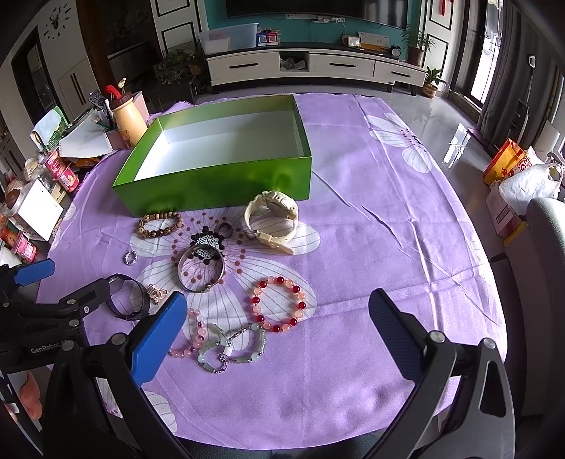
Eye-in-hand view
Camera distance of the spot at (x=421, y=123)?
About 132.0 centimetres.
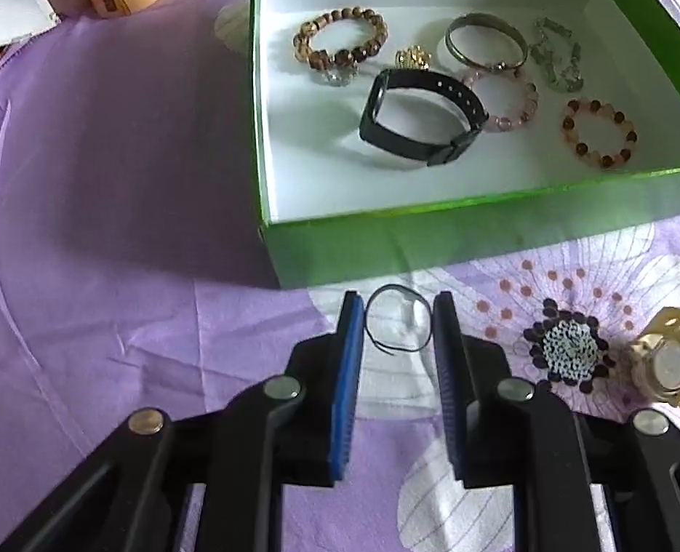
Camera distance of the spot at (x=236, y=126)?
About 24.5 centimetres.
